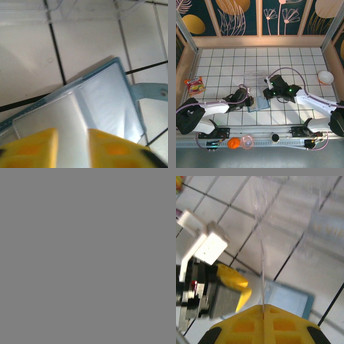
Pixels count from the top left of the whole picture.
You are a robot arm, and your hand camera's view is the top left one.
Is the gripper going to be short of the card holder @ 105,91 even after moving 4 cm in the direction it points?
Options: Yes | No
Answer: Yes
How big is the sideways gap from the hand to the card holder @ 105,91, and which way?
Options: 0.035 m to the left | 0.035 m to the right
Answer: 0.035 m to the right
